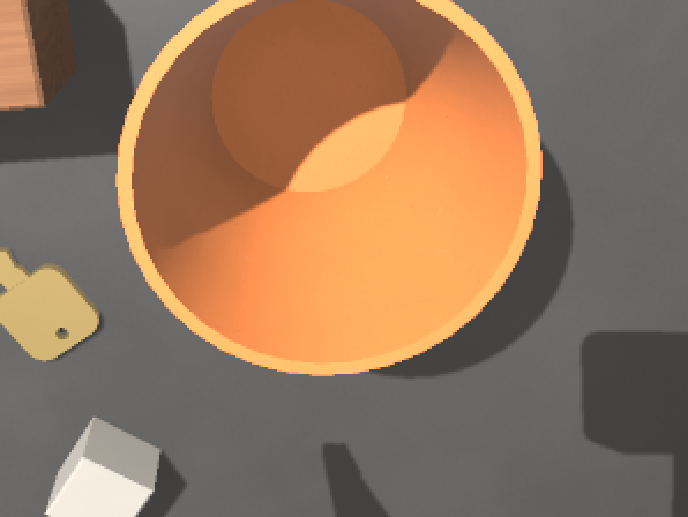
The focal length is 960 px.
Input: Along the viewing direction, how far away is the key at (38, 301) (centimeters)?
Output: 29.1
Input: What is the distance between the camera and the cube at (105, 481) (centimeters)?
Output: 29.3
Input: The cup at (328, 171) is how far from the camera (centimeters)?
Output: 28.3
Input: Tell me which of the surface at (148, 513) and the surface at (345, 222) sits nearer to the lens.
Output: surface at (345, 222)
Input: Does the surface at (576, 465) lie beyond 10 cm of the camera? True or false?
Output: True.
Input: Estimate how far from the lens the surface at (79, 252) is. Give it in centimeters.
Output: 29.0
